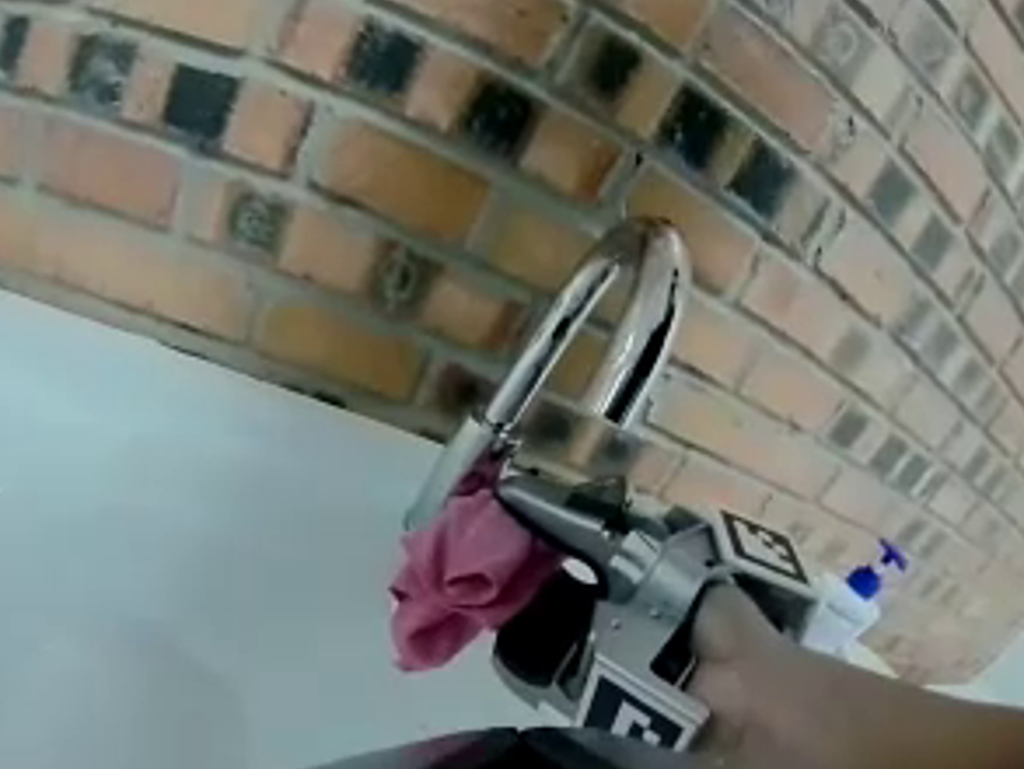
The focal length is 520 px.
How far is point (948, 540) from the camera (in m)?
0.594
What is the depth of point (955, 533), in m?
0.588
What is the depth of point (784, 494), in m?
0.499
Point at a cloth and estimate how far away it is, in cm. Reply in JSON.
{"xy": [473, 561], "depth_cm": 28.3}
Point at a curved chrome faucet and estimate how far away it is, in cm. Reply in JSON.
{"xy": [637, 246], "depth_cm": 21.5}
